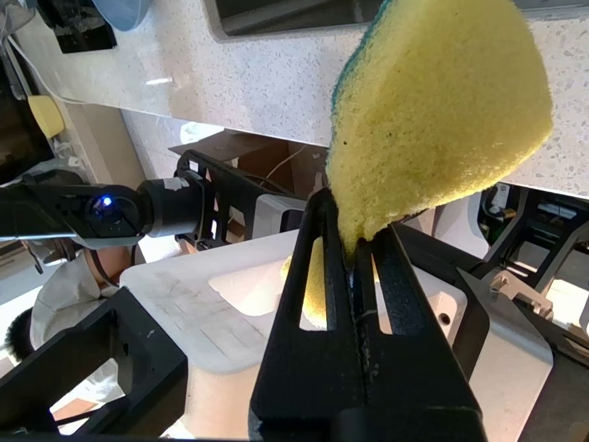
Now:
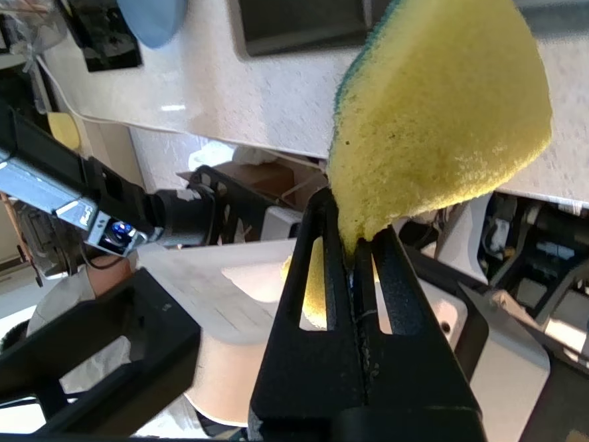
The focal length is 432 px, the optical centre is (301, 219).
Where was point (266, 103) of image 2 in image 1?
[247, 86]
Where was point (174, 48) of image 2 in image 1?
[146, 28]
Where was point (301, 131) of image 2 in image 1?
[286, 117]
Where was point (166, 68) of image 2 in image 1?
[141, 49]
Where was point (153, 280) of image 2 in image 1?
[135, 301]
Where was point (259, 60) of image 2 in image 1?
[237, 40]
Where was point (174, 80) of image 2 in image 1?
[151, 61]
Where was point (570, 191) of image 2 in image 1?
[576, 184]
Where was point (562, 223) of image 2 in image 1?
hidden
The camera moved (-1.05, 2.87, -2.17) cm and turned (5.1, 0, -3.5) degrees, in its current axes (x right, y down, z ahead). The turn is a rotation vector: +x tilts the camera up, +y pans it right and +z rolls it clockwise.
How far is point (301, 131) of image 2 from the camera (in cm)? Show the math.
Same point in image 1: (286, 117)
Lens distortion: small
Without the rotation = (286, 117) rotated by (-5.1, 0, 3.5) degrees = (291, 156)
Shift in y = 156 - 131 = 25 px
Pixels from centre = 156 - 219 = -63 px
Depth = (focal length * move down - pixels from centre * move ahead) / shift = (432 * 2.87 - (-63) * (-2.17)) / 25 = (1239.84 - 136.71) / 25 = 1103.13 / 25 = 44.1 cm
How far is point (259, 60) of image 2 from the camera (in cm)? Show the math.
Same point in image 1: (237, 40)
Lens distortion: small
Without the rotation = (237, 40) rotated by (-5.1, 0, 3.5) degrees = (249, 80)
Shift in y = 80 - 60 = 20 px
Pixels from centre = 80 - 219 = -139 px
Depth = (focal length * move down - pixels from centre * move ahead) / shift = (432 * 2.87 - (-139) * (-2.17)) / 20 = (1239.84 - 301.63) / 20 = 938.21 / 20 = 46.9 cm
